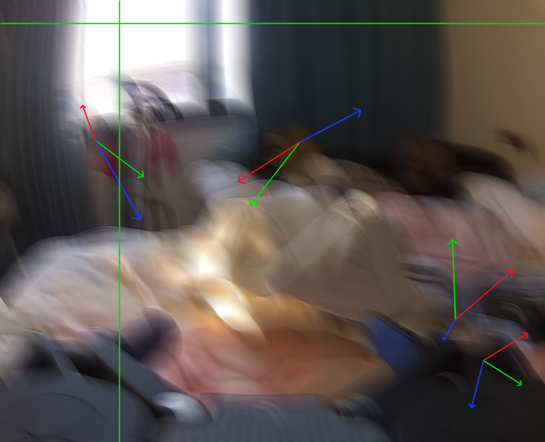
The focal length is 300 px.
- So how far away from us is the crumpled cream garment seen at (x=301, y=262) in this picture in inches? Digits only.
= 12.1
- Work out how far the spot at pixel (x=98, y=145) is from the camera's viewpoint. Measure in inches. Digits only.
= 56.8
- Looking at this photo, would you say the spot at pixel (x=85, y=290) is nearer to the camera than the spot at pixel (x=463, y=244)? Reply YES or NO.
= YES
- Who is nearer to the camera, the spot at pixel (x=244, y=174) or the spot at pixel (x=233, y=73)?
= spot at pixel (x=244, y=174)
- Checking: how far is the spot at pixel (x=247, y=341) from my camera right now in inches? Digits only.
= 13.8
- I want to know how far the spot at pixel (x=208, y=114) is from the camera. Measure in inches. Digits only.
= 65.2
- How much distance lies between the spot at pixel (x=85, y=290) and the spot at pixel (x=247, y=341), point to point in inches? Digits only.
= 11.1
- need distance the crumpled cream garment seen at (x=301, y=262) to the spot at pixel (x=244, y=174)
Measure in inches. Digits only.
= 42.3
